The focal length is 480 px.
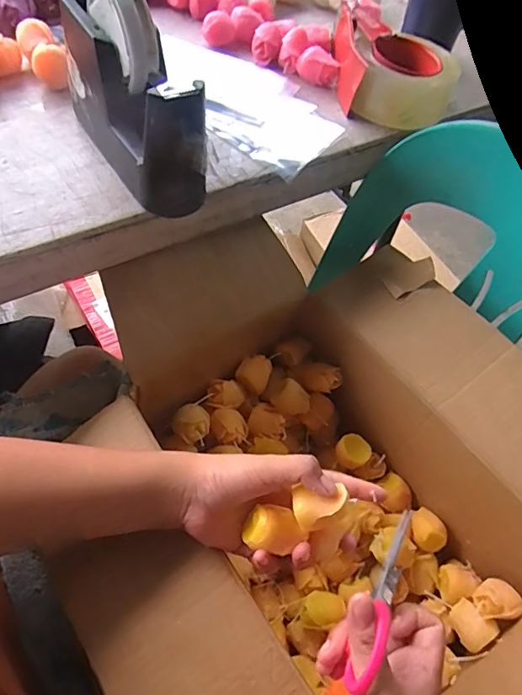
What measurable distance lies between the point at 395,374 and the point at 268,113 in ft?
1.01

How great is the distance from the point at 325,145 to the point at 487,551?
445mm

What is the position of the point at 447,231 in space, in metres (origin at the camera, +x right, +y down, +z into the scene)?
(0.601, -0.373, 1.555)

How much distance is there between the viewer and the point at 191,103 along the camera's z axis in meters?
0.35

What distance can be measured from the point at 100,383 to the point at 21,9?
0.44 m

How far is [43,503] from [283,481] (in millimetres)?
160

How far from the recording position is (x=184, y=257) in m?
0.47

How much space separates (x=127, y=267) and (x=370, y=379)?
0.28m

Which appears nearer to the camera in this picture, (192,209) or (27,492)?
(27,492)

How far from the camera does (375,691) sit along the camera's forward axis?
0.27m

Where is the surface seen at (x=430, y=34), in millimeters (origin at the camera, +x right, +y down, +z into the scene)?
(213, -393, 607)

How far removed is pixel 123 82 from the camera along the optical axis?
39.2 cm

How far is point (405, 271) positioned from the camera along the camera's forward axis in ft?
1.80

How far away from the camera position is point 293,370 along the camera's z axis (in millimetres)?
574

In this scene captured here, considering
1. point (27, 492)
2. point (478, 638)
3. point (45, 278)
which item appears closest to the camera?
point (27, 492)

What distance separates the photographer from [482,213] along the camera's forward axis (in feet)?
1.76

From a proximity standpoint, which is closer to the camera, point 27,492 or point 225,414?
point 27,492

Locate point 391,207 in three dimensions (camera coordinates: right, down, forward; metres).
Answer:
(0.153, -0.163, 0.562)

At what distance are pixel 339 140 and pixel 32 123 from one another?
0.30 meters

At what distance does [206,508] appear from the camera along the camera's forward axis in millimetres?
348

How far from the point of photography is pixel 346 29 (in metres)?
0.57

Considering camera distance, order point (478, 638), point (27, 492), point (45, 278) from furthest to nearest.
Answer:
1. point (478, 638)
2. point (45, 278)
3. point (27, 492)
